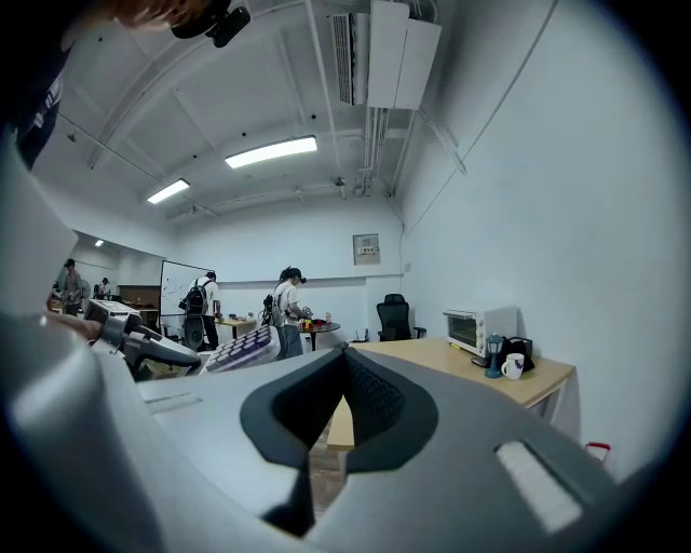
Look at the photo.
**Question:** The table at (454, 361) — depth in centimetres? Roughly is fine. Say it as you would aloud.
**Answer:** seventy-three centimetres

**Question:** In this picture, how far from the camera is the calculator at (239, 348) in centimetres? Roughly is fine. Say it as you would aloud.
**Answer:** nineteen centimetres

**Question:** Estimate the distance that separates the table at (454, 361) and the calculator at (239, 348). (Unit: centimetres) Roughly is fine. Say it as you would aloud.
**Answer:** one hundred centimetres

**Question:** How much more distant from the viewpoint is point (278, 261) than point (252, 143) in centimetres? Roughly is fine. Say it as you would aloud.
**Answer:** one hundred one centimetres

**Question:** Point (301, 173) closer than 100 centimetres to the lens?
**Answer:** no

